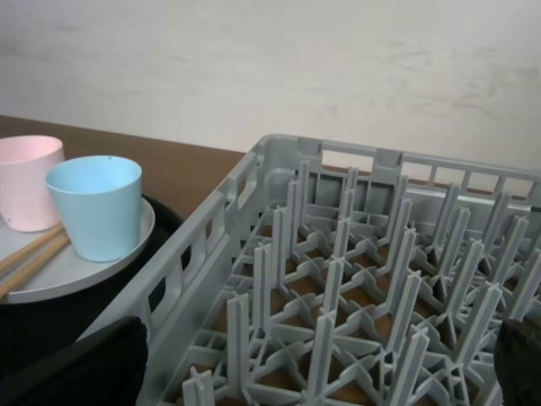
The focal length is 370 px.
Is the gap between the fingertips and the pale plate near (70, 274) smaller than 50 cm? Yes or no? Yes
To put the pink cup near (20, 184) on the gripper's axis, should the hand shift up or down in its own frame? To aim directly at the pink cup near (20, 184), the end effector must shift, in its own frame, down.
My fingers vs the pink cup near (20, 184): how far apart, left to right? Should be 290 mm to the left.
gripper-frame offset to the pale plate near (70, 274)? You'd move 233 mm to the left, 130 mm down and 205 mm forward.
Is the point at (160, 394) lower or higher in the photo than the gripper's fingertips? The point at (160, 394) is lower in the photo.
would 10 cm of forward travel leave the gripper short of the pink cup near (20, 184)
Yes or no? Yes
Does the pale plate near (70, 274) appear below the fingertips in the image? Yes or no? No.
